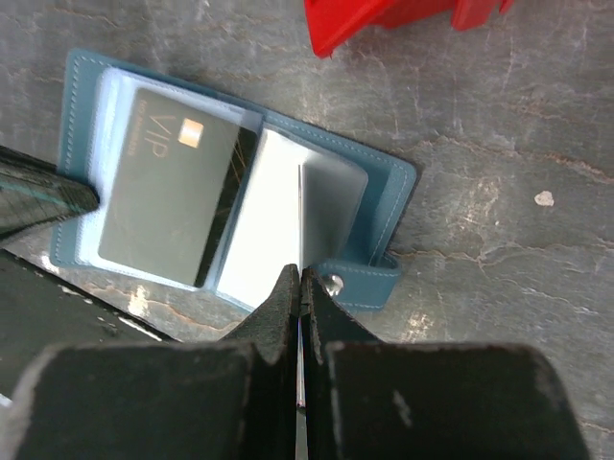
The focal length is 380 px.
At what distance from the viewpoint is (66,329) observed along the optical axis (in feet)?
0.824

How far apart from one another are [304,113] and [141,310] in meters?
0.155

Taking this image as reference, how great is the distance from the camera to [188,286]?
0.643 ft

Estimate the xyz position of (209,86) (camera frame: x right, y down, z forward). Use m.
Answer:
(-0.047, -0.071, 0.184)

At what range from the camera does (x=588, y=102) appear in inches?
5.58

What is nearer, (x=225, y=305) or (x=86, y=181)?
(x=86, y=181)

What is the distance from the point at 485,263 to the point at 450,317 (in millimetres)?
31

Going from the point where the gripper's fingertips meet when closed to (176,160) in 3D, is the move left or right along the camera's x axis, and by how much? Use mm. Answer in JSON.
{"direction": "left", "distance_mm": 57}

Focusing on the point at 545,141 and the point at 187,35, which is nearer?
the point at 545,141

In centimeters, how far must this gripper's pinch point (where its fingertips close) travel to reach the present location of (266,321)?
5.8

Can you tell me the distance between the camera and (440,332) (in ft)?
0.587

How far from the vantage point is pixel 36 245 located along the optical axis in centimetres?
24.5

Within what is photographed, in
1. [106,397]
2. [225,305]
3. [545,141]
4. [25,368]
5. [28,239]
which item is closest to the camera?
[106,397]

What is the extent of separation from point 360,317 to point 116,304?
15.4cm

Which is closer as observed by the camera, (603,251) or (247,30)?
(603,251)

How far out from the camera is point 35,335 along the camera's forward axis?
26.0 centimetres

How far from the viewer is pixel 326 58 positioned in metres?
0.166

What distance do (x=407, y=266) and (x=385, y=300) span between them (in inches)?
0.74

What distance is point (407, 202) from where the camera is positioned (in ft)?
0.557

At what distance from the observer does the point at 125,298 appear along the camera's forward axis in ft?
0.762

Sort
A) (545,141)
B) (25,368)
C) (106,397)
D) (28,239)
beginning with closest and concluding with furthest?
(106,397), (545,141), (28,239), (25,368)

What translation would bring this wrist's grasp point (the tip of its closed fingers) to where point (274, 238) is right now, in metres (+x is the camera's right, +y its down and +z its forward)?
(-0.013, -0.014, 0.035)

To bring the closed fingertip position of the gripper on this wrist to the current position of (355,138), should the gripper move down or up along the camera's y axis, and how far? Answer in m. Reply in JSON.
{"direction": "up", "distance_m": 0.060}

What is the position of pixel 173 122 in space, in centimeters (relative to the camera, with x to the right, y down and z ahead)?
(-5.8, -4.8, 16.5)

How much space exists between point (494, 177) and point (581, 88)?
0.044m

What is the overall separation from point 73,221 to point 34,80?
0.336ft

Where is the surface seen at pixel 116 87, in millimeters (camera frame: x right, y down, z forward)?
(-80, -61, 159)
